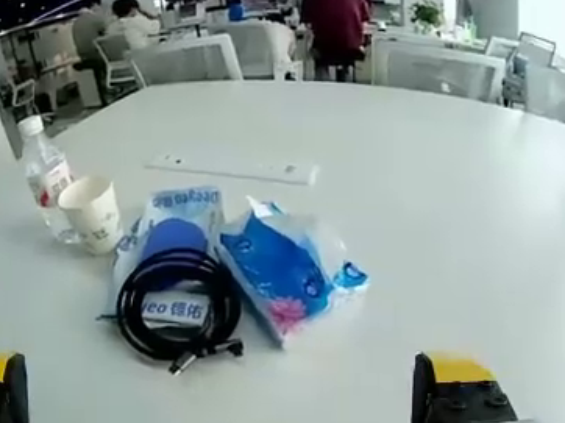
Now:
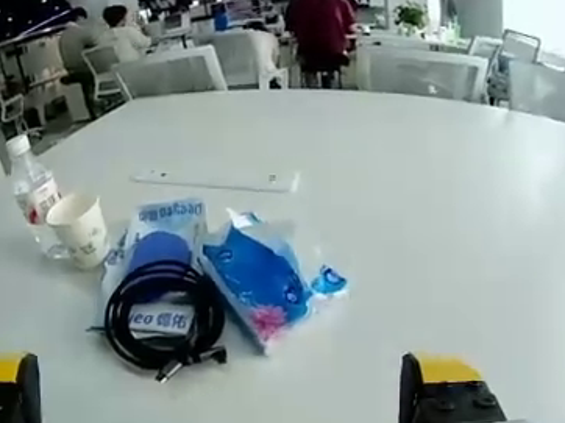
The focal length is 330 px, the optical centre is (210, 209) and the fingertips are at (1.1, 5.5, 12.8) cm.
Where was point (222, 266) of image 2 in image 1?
[240, 256]
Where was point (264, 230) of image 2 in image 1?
[285, 221]
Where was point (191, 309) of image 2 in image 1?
[206, 299]
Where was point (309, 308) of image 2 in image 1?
[329, 302]
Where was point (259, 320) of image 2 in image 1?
[278, 313]
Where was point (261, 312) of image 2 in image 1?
[280, 305]
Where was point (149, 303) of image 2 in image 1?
[163, 292]
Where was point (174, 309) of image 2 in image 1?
[188, 299]
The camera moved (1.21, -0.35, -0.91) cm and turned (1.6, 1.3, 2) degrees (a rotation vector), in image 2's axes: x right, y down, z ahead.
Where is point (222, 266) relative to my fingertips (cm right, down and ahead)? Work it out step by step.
In image 1: (240, 256)
Lens distortion: small
Without the rotation = (240, 256) rotated by (-1.6, -1.3, -2) degrees = (234, 264)
Shift in x = 234 - 222 = 12 px
Pixels from centre = 234 - 210 = 24 px
Depth = (focal length · move right - pixels from centre · move ahead) / shift = (330 · 1.21 - 24 · (-0.91)) / 12 = (399.3 - (-21.84)) / 12 = 421.14 / 12 = 35.1 cm
Right of the camera = (x - centre x) · depth / focal length = (222 - 210) · 35.1 / 330 = 1.3 cm
Down from the camera = (y - centre y) · depth / focal length = (266 - 209) · 35.1 / 330 = 6.1 cm
Offset = (right, down, depth) - fingertips = (1.3, 6.1, 35.1) - (1.1, 5.5, 12.8) = (0.2, 0.6, 22.3) cm
Between the fingers? no
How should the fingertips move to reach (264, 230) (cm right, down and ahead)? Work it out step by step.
In image 1: (285, 221)
Lens distortion: small
Without the rotation = (285, 221) rotated by (-1.6, -1.3, -2) degrees = (278, 228)
Shift in x = 278 - 264 = 14 px
Pixels from centre = 278 - 210 = 68 px
Depth = (focal length · move right - pixels from centre · move ahead) / shift = (330 · 1.21 - 68 · (-0.91)) / 14 = (399.3 - (-61.88)) / 14 = 461.18 / 14 = 32.9 cm
Right of the camera = (x - centre x) · depth / focal length = (264 - 210) · 32.9 / 330 = 5.4 cm
Down from the camera = (y - centre y) · depth / focal length = (230 - 209) · 32.9 / 330 = 2.1 cm
Offset = (right, down, depth) - fingertips = (5.4, 2.1, 32.9) - (1.1, 5.5, 12.8) = (4.3, -3.4, 20.1) cm
Between the fingers? no
